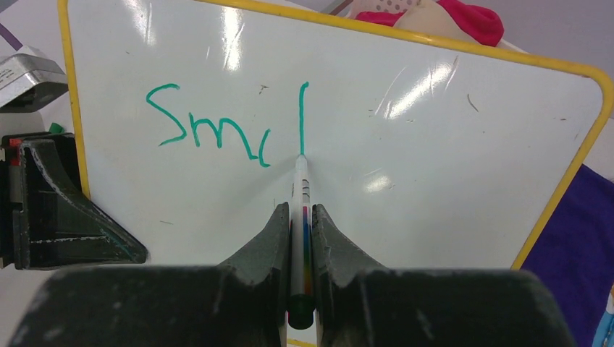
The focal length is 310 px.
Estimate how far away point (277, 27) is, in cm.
18.4
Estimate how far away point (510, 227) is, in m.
0.228
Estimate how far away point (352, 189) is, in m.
0.226
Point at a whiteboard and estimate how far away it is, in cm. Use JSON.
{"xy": [452, 130], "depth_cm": 20.2}
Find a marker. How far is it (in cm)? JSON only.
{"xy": [301, 303], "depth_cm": 9.2}
